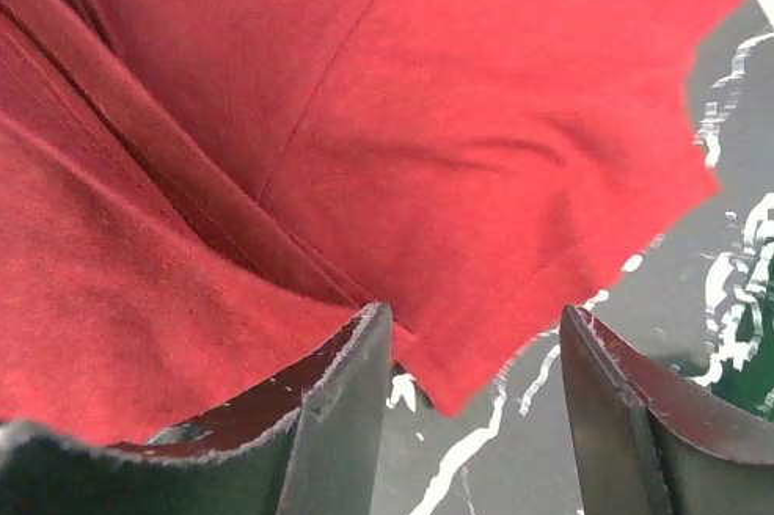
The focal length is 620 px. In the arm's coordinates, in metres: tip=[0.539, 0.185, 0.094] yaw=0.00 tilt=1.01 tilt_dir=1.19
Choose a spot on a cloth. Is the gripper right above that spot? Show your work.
Cloth: at (365, 93)
Going straight down, the gripper lands at: (366, 304)
Gap right in the image ≈ 0.000 m
Gap up in the image ≈ 0.074 m
Image right, in the arm's axes = (cos(yaw), sin(yaw)) = (cos(0.00), sin(0.00)) = (1.000, 0.000)
Image up, in the arm's axes = (-sin(yaw), cos(yaw)) = (0.000, 1.000)
Move = gap right × image right + gap up × image up = 0.000 × (1.000, 0.000) + 0.074 × (0.000, 1.000) = (0.000, 0.074) m
New position = tip + move = (0.539, 0.185) + (0.000, 0.074) = (0.539, 0.259) m
Distance to move = √(0.000² + 0.074²) = 0.074 m
Lined up (within 0.02 m)? 0.074 ≥ 0.02, so no
